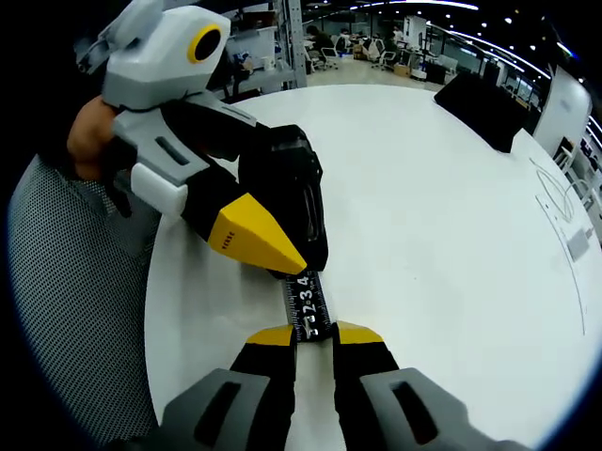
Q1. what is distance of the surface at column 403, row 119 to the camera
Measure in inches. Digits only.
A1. 10.8

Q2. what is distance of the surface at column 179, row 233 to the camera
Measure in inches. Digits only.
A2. 6.9

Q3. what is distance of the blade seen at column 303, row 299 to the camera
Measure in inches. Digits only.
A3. 4.7

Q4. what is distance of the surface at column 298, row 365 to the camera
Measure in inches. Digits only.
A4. 4.3

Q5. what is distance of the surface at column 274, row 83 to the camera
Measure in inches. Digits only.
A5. 28.1

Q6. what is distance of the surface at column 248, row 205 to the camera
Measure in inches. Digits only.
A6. 3.6

